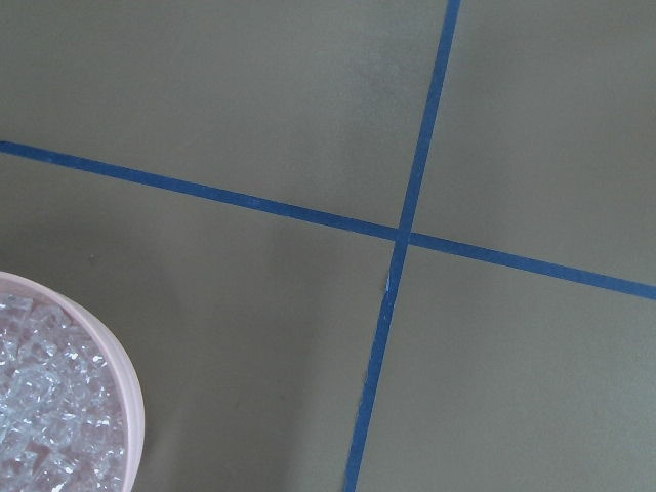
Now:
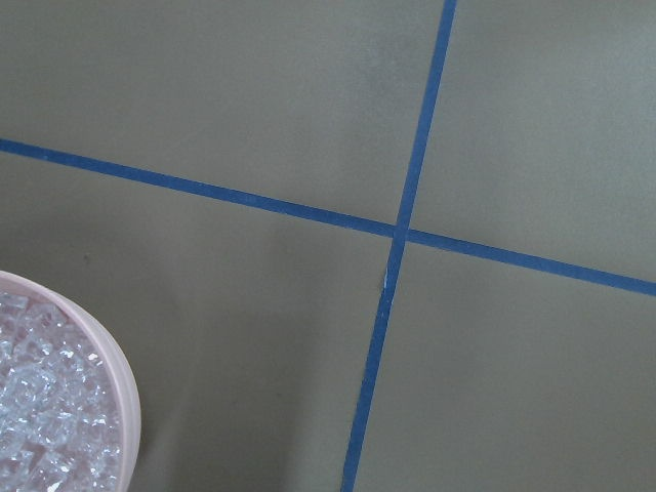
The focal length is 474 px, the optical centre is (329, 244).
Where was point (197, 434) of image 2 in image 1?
[199, 435]
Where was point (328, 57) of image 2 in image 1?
[331, 61]
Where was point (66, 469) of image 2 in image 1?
[69, 470]
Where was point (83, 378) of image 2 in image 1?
[87, 380]
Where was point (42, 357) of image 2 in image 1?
[46, 358]
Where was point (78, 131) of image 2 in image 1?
[82, 134]
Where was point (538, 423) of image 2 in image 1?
[539, 426]
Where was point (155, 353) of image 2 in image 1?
[158, 354]
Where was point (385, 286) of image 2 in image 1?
[388, 289]
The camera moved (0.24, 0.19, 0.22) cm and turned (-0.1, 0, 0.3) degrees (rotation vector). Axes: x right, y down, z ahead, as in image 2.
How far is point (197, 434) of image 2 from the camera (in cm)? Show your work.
Match in image 1: (199, 435)
Lens distortion: small
Corrected for the turn = (199, 435) rotated by (0.1, 0, -0.3) degrees = (200, 435)
Shift in x = 200 − 197 = 3 px, too small to triangulate
Depth by eye ≈ 35.1 cm
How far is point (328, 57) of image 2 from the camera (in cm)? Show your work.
Match in image 1: (331, 61)
Lens distortion: small
Corrected for the turn = (331, 61) rotated by (0.1, 0, -0.3) degrees = (330, 60)
Shift in y = 60 − 57 = 3 px, too small to triangulate
Depth by eye ≈ 39.0 cm
